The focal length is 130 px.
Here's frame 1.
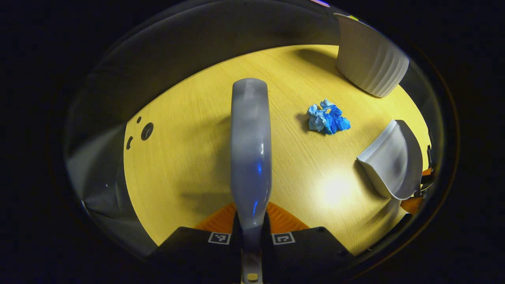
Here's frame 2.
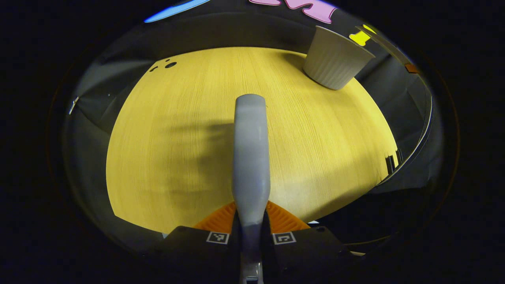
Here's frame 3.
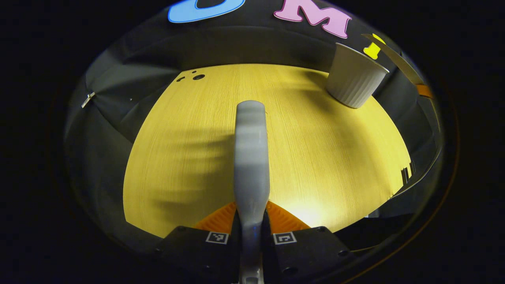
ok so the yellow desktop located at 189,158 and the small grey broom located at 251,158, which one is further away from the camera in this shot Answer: yellow desktop
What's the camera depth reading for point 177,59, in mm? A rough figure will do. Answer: 401
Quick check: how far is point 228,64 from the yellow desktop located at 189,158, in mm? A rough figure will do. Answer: 557
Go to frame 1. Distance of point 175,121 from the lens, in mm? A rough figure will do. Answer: 239
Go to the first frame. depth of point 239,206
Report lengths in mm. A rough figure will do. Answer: 96
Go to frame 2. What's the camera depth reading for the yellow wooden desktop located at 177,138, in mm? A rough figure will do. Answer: 231
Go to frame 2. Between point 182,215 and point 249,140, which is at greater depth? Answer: point 182,215
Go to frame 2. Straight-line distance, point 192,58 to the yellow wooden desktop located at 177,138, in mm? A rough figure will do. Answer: 420
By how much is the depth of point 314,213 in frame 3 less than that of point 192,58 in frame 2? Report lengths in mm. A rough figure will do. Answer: 177
